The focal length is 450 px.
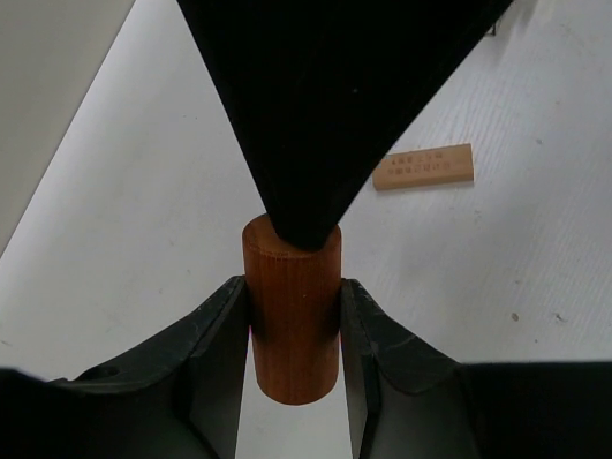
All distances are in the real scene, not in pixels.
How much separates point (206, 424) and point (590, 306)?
29.0 cm

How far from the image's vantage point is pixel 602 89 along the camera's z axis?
0.322 metres

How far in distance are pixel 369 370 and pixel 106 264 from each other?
1.360 feet

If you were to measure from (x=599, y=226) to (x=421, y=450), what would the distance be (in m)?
0.311

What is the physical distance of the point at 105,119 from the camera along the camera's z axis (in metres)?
0.488

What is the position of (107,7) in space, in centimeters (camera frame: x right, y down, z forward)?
(-21.7, -24.2, 49.6)

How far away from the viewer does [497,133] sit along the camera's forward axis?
1.118ft

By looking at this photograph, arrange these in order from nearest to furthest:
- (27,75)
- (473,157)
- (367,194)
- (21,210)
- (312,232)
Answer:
(312,232) < (473,157) < (367,194) < (27,75) < (21,210)

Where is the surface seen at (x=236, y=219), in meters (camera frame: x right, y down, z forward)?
(-0.061, -0.008, 0.402)

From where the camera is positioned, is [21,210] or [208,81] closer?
[208,81]

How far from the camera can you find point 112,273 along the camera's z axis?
43.5cm

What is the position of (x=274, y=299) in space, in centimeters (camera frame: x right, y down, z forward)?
(-0.9, 2.0, 12.9)

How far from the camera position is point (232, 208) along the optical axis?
0.406 metres

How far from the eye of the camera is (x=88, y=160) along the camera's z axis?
48.2 cm

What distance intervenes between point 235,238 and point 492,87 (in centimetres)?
24.3

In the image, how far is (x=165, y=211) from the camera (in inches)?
16.95

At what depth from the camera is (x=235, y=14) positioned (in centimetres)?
8.4

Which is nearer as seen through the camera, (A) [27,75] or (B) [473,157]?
(B) [473,157]

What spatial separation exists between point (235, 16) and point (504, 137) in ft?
0.995

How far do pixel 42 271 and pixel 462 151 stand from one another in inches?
16.73

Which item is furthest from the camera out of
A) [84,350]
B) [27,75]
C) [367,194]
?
[27,75]

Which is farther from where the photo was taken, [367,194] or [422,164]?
[367,194]

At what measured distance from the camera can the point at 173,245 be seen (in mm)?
418
